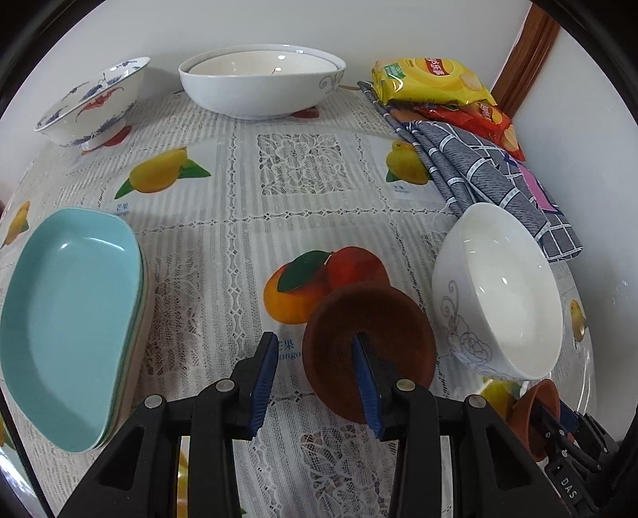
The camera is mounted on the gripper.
Q1. In this image, which is closer: the spot at pixel [286, 384] or the spot at pixel [329, 152]?
A1. The spot at pixel [286, 384]

Q2. depth from camera for the spot at pixel [247, 271]
Round it.
A2. 0.15 metres

Q3. Of the spot at pixel [294, 121] and the spot at pixel [359, 439], which lies nearer to the camera?
A3. The spot at pixel [359, 439]

Q4. Report the point-to-point distance between the spot at pixel [247, 271] and the spot at pixel [329, 152]. Round it.
A4. 0.14 metres

Q5. Depth-wise, the spot at pixel [212, 340] or the spot at pixel [254, 134]: which comes first?
A5. The spot at pixel [212, 340]

